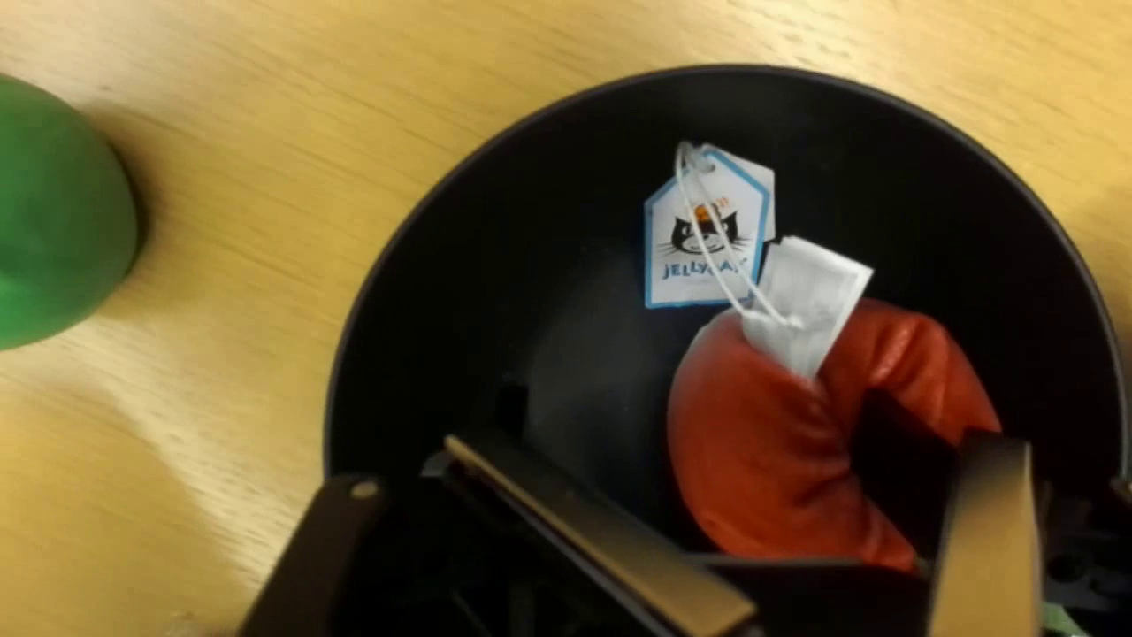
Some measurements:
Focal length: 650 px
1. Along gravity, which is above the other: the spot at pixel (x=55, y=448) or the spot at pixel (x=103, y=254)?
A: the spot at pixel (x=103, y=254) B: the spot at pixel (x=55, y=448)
A: the spot at pixel (x=103, y=254)
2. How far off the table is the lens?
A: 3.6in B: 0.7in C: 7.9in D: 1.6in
C: 7.9in
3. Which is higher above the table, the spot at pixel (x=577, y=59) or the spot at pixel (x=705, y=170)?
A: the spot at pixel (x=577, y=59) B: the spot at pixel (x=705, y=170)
B: the spot at pixel (x=705, y=170)
